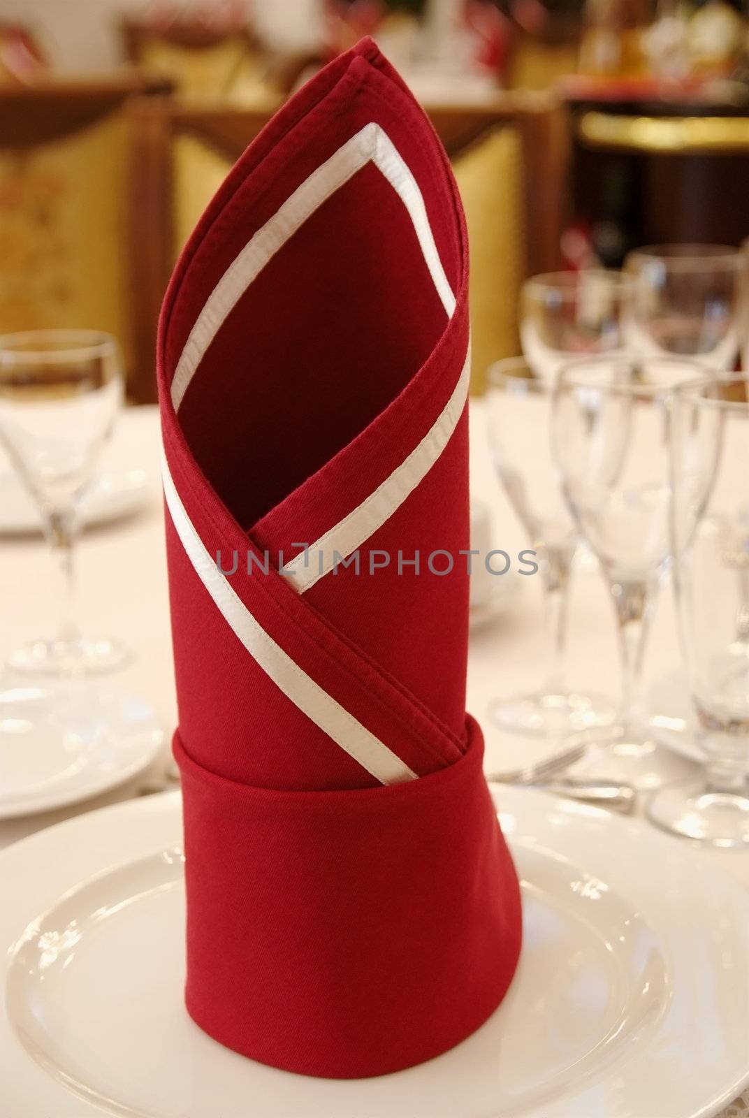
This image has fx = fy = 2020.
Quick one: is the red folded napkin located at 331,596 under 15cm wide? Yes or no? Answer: yes
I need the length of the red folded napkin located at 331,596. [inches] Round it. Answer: 10in
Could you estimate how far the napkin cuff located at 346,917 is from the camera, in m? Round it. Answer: 0.50m
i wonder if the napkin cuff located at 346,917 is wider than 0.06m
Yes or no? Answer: yes
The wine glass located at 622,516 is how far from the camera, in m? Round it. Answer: 0.70m
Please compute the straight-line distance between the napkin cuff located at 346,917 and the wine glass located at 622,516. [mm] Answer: 242mm
